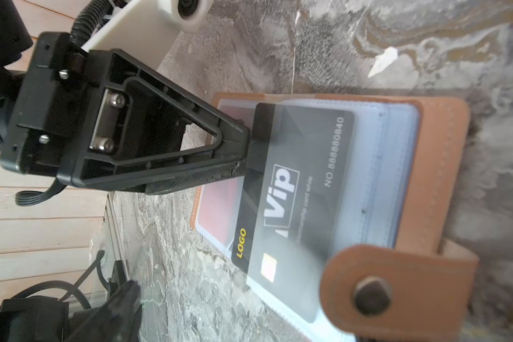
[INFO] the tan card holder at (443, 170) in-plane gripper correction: right by 6.2 cm, then up by 4.7 cm
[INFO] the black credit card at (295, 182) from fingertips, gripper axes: right by 2.2 cm, then up by 2.2 cm, then forward by 3.8 cm
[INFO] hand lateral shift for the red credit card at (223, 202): left by 1.6 cm
